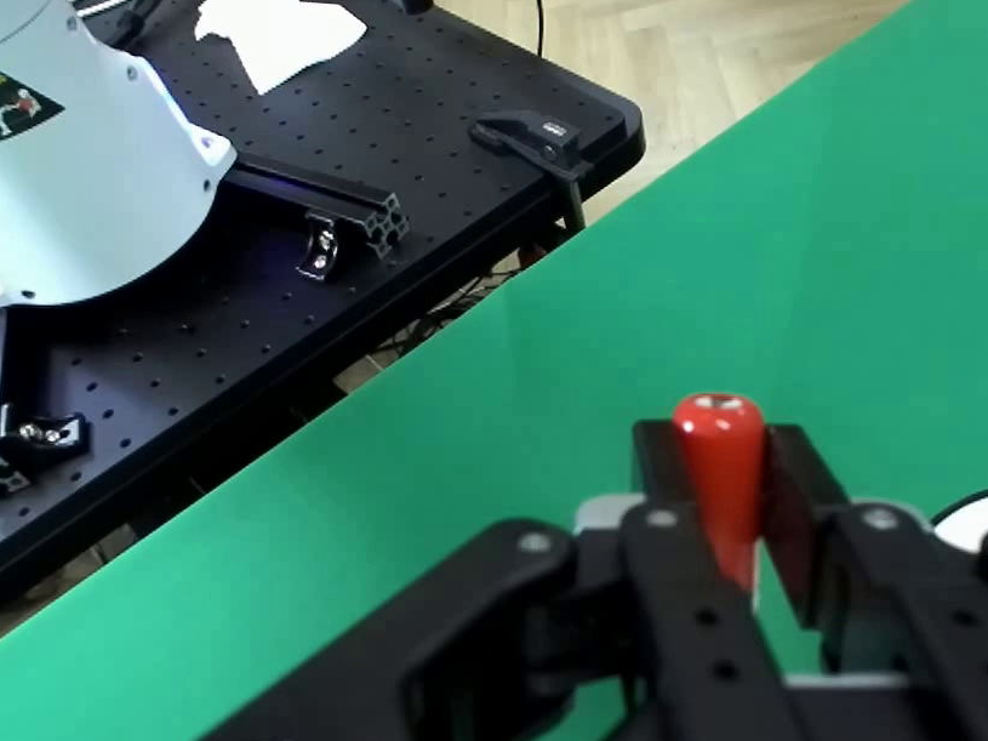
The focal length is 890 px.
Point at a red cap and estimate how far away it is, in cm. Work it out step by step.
Location: (719, 421)
Endpoints: (711, 393), (755, 553)
Size in pixels = √((755 − 711)² + (553 − 393)²) = 166 px
Physical size ≈ 3.2 cm
Depth = focal length × physical size / size in pixels = 890 × 3.2 / 166 = 17.2 cm
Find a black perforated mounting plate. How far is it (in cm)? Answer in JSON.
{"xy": [164, 354], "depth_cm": 52.8}
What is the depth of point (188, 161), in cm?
55.2
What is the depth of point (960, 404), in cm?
39.9
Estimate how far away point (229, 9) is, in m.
0.75
